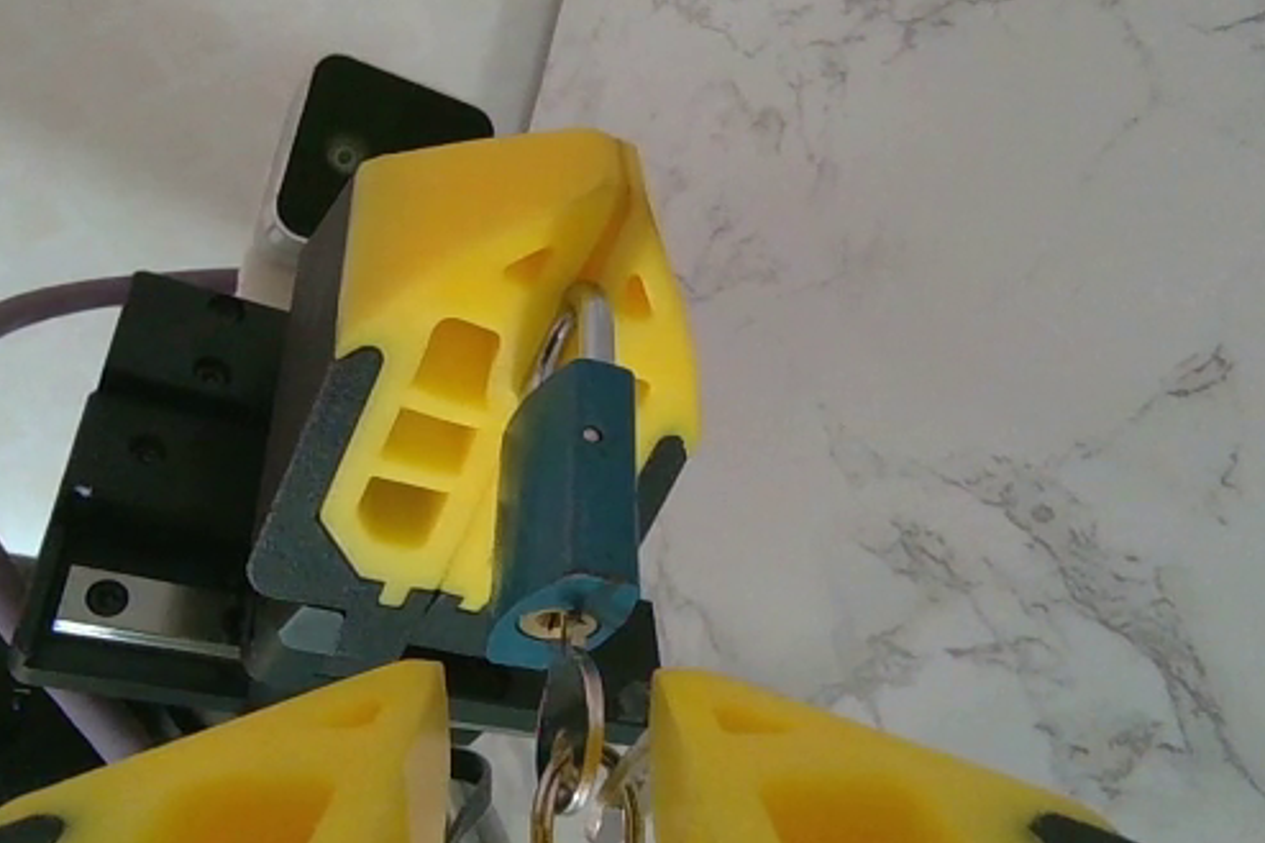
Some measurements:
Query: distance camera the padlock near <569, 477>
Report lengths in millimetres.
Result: Looks like 98 millimetres.
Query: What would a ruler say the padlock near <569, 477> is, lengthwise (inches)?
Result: My estimate is 1.6 inches.
